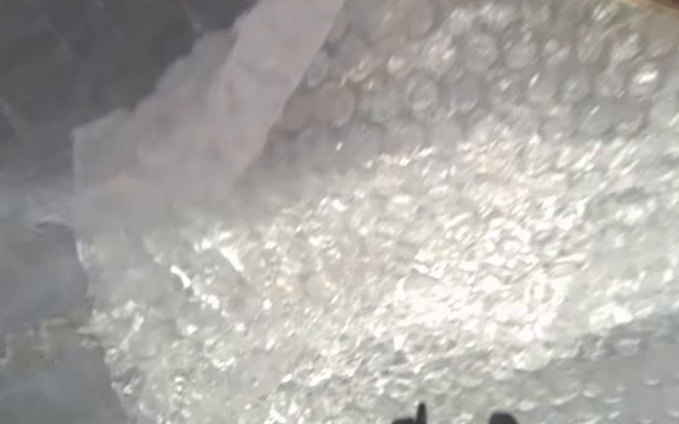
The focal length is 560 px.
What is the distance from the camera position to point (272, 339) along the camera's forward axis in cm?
16.9

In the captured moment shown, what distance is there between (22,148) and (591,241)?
15.5cm

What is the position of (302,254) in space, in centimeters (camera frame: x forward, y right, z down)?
(16.1, -0.9, 1.0)

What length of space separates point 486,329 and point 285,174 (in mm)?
77

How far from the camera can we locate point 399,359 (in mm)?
176

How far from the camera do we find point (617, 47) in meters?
0.147

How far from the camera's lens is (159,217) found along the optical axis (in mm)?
154

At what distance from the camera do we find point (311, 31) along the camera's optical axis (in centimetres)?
14.0

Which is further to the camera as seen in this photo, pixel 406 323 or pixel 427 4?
pixel 406 323

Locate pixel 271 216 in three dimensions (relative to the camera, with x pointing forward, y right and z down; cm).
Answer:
(15.7, -1.7, 0.0)

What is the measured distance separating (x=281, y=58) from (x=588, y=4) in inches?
3.33

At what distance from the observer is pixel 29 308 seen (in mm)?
160

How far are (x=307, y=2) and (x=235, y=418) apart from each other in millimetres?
112

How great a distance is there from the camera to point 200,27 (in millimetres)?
138

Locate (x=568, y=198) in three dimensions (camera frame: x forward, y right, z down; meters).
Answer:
(0.162, 0.070, -0.004)

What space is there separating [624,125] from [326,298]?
10.0cm

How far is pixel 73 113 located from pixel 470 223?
0.345 ft

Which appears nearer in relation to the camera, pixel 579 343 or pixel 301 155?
pixel 301 155

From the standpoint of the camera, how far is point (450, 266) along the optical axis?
0.167m

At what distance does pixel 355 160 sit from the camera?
0.153 meters

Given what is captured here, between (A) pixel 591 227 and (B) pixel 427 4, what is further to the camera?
(A) pixel 591 227
